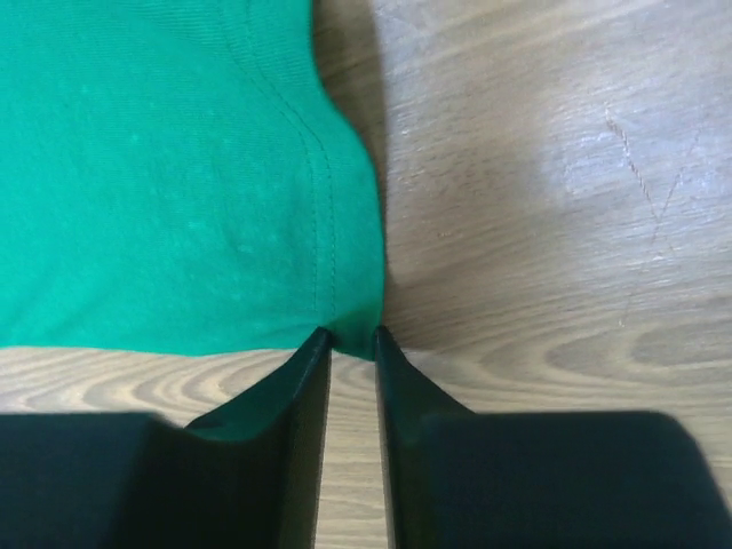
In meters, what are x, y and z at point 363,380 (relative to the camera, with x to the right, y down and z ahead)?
(-0.002, 0.038, 0.163)

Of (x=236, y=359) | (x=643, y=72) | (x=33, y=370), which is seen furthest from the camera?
(x=33, y=370)

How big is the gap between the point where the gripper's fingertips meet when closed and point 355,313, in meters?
0.009

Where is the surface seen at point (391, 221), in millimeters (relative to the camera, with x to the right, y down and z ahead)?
(7, -16, 131)

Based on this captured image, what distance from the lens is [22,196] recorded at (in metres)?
0.160

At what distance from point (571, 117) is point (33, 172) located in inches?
6.75

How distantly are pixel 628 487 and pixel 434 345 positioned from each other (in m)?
0.118

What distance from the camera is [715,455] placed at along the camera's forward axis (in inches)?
5.49

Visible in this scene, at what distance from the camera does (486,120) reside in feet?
0.366

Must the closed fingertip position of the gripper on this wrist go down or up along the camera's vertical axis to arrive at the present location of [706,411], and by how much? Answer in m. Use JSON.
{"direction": "down", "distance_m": 0.021}

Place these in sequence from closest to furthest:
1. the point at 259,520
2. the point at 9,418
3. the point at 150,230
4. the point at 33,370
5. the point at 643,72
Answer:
1. the point at 9,418
2. the point at 259,520
3. the point at 643,72
4. the point at 150,230
5. the point at 33,370

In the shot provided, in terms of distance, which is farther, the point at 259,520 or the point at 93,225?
the point at 93,225

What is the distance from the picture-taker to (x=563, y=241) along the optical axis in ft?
0.396

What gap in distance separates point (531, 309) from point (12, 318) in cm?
21.4

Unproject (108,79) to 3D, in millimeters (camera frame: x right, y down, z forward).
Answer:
(-77, -58, 130)

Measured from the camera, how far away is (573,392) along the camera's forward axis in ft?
0.466

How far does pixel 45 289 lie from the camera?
17.9 centimetres

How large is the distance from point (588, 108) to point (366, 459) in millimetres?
149

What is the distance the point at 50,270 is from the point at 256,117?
113 millimetres

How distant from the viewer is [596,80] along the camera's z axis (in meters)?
0.101

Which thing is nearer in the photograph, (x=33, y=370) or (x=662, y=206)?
(x=662, y=206)

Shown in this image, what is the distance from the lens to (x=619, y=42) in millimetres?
97

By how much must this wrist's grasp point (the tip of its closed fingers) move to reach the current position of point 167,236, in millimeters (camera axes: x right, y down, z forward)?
(-62, -33, 2)

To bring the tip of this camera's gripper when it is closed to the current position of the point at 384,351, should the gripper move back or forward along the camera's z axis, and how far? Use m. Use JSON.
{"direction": "back", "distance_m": 0.029}

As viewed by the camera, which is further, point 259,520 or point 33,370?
point 33,370

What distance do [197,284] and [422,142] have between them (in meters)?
0.092

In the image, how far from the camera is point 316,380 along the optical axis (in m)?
0.106
